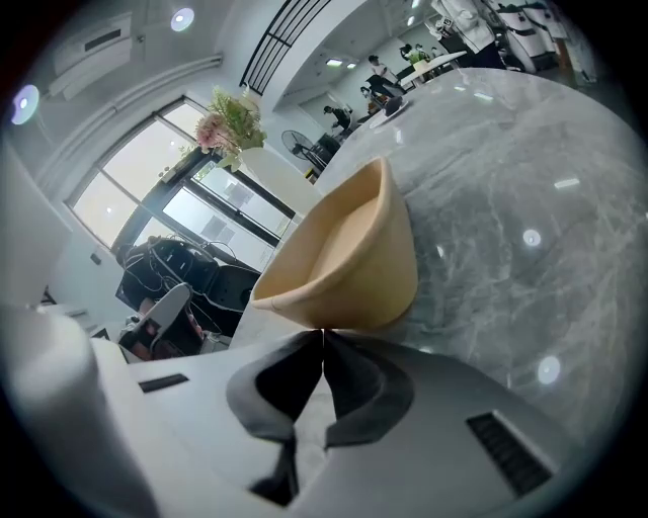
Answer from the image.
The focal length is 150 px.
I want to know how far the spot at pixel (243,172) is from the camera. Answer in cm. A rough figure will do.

About 272 cm.

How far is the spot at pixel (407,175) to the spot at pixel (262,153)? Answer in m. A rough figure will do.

About 0.26 m.

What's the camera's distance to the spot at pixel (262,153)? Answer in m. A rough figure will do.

About 0.25 m.

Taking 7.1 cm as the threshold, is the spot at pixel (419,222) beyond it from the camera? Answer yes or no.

Yes.

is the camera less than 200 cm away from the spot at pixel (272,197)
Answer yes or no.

No.

